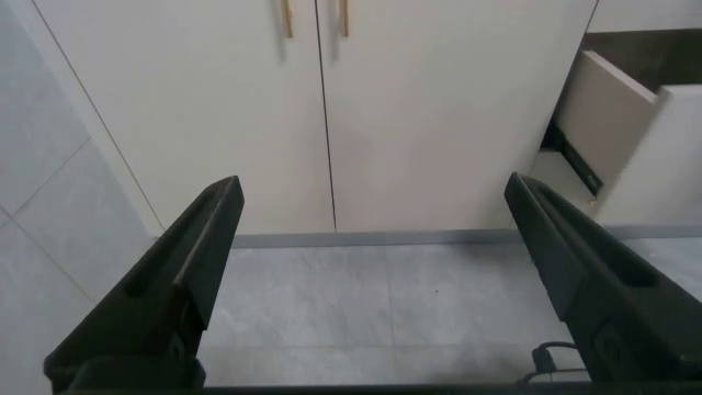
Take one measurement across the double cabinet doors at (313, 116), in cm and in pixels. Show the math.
Physical size ≈ 81.4 cm
Endpoints: (101, 116), (548, 116)
Size in the image = 548 − 101 = 447 px
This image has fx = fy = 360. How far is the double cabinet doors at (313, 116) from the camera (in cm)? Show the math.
Depth = focal length × physical size / size in the image = 360 × 81.4 / 447 = 65.6 cm
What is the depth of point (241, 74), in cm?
57.9
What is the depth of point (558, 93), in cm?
62.6
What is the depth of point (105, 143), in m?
0.654
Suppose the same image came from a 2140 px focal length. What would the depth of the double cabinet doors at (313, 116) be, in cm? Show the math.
Depth = focal length × physical size / size in the image = 2140 × 81.4 / 447 = 389.7 cm
